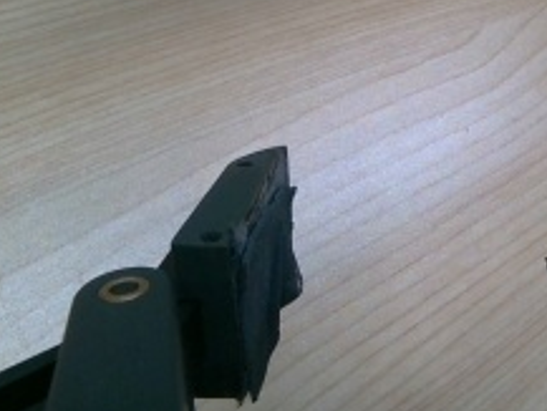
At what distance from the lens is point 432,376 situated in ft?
0.462

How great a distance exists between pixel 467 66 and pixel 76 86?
0.120m

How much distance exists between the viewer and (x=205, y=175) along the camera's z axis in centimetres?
15.3

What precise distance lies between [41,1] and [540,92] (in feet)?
0.519

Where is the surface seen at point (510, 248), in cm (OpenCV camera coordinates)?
(7.1, 1.3, 15.6)

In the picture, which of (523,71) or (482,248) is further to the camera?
(523,71)

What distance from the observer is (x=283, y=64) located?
168mm

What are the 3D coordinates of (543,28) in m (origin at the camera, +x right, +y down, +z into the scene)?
(0.100, -0.066, 0.187)

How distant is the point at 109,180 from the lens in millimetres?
150

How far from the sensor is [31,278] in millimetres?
140

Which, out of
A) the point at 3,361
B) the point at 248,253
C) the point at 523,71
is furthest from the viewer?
the point at 523,71

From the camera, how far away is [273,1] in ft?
0.576

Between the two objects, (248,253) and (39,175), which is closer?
(248,253)

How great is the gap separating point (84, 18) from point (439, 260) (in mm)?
122

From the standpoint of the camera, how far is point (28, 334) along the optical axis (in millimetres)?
135

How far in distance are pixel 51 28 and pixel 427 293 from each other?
12.7 centimetres

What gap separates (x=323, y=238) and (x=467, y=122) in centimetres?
6.3

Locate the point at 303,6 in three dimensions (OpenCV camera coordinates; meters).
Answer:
(0.010, -0.065, 0.176)

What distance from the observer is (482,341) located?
0.145 meters

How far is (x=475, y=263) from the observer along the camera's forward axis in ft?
0.501

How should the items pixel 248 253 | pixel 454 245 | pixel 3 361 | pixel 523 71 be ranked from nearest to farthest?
pixel 248 253 → pixel 3 361 → pixel 454 245 → pixel 523 71

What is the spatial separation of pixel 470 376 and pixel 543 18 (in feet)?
0.443
